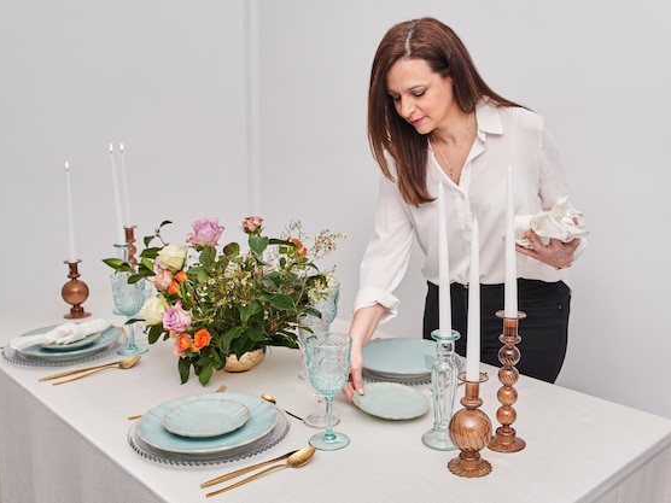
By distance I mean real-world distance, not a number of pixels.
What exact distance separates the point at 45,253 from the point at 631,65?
2555mm

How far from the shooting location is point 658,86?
2324mm

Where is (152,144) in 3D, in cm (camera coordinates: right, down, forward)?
(-90, -53, 361)

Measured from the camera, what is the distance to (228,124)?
392cm

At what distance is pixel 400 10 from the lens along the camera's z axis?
10.2 feet

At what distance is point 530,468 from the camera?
117 centimetres

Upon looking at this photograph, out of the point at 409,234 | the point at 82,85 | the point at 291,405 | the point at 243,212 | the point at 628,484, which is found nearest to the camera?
the point at 628,484

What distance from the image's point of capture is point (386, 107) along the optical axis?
6.07ft

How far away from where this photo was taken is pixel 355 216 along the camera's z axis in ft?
11.4

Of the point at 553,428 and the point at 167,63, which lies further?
the point at 167,63

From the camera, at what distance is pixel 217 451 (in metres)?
1.23

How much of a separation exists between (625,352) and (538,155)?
1.05 meters

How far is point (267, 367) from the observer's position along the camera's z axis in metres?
1.70

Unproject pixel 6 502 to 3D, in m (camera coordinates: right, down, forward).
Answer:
(-0.79, 0.60, 1.77)

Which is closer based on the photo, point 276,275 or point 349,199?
point 276,275

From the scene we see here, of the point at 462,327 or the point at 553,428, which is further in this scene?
the point at 462,327

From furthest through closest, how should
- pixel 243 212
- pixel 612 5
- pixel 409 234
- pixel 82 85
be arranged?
pixel 243 212, pixel 82 85, pixel 612 5, pixel 409 234

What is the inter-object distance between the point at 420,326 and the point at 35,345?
1.82 metres

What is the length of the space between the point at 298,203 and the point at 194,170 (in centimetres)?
56

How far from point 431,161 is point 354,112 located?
5.28 feet

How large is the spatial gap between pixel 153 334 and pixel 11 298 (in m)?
1.95

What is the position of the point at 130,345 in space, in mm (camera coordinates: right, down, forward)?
(-507, 233, 1813)

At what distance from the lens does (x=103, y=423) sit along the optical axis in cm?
139
